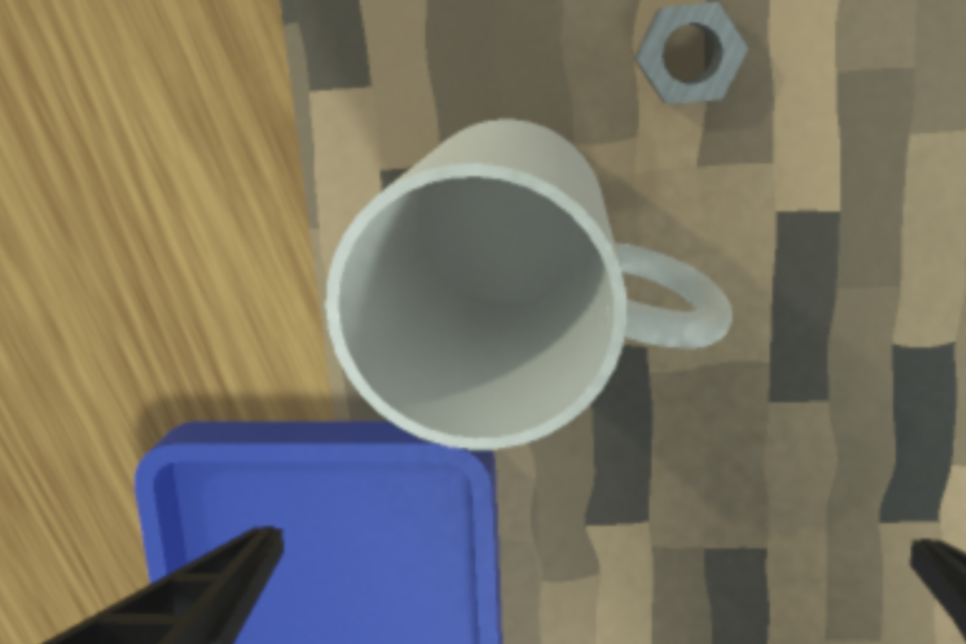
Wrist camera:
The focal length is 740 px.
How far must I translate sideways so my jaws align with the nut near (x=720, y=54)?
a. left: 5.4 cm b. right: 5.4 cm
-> b
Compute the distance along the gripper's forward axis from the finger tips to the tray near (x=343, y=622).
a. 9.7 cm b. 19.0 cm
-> b
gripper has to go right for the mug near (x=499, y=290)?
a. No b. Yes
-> a
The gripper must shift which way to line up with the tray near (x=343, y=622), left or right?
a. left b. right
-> a
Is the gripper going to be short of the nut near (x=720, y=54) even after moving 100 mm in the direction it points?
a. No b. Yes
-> b
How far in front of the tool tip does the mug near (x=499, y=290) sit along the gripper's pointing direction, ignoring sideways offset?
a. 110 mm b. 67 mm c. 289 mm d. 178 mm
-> d
